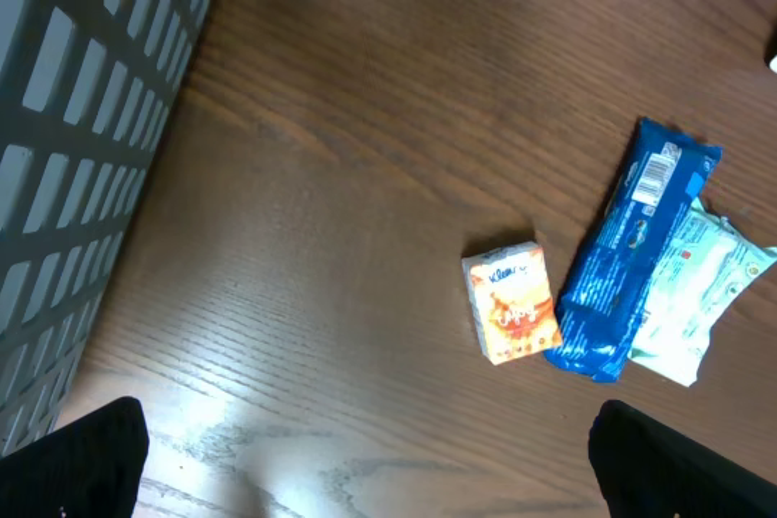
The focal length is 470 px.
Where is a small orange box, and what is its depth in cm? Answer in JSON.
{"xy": [504, 272], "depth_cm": 31.2}
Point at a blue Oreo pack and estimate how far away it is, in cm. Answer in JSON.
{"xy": [671, 164], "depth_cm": 31.8}
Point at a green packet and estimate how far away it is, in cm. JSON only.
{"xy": [710, 264], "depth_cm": 32.5}
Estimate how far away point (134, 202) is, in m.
0.293
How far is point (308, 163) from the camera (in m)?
0.316
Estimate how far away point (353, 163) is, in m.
0.320
